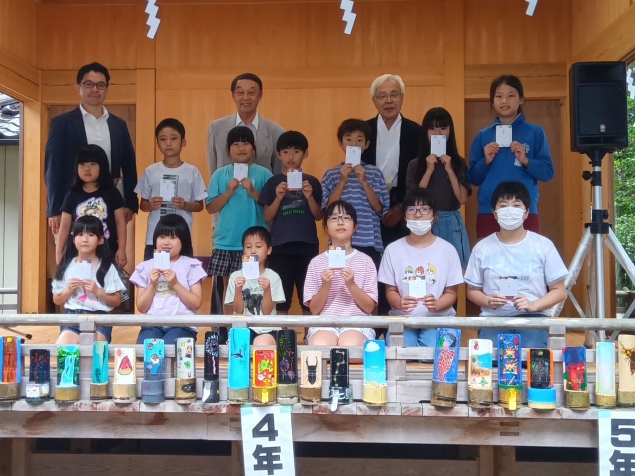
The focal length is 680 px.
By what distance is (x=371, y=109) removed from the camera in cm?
637

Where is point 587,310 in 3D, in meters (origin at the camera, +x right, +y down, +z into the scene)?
(1.87, 0.50, 4.70)

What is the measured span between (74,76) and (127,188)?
2495mm

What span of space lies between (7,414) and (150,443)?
1.50m

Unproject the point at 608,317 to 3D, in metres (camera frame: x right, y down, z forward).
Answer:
(2.36, 0.64, 5.49)

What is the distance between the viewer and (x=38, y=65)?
257 inches

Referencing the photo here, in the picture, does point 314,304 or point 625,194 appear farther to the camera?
point 625,194

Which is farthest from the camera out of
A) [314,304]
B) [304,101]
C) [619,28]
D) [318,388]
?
[304,101]

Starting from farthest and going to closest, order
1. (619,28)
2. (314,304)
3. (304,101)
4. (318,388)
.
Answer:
(304,101) > (619,28) > (314,304) > (318,388)

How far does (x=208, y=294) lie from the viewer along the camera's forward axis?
21.5 feet

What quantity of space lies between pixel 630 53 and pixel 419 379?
3384 mm

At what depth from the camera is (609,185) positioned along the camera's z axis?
5628mm

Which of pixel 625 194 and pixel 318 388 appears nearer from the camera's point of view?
pixel 318 388

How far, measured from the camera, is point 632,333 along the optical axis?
518 centimetres

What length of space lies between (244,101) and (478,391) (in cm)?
278

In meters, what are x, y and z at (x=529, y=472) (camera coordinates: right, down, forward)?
(1.10, 1.21, 3.50)

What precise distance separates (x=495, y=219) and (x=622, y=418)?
5.20ft

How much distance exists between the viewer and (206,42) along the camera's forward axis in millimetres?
6467

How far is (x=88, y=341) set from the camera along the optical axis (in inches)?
115

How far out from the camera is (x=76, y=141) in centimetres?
449

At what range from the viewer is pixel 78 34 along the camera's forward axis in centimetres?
654

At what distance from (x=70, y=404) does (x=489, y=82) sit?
4.79 m

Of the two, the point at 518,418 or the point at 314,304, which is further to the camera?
the point at 314,304
